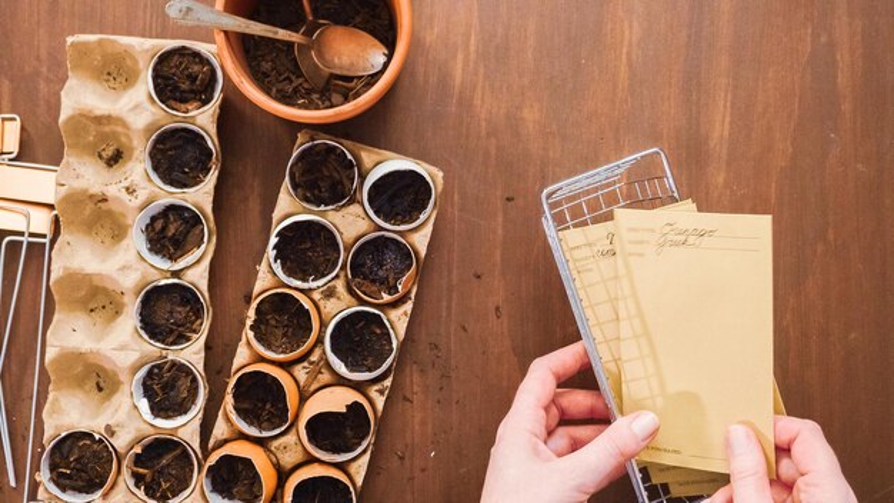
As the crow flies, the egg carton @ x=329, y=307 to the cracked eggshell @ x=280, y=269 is 0.038 meters.
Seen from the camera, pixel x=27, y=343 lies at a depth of 0.656 meters.
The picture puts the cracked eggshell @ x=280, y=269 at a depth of 0.638 meters.
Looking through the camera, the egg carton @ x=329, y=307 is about 0.642 meters away.
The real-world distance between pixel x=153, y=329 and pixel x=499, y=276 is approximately 0.215 meters.
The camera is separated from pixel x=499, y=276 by 0.656 meters.
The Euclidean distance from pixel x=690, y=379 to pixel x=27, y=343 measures 0.402 meters.
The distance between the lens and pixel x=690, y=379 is 0.576 meters.
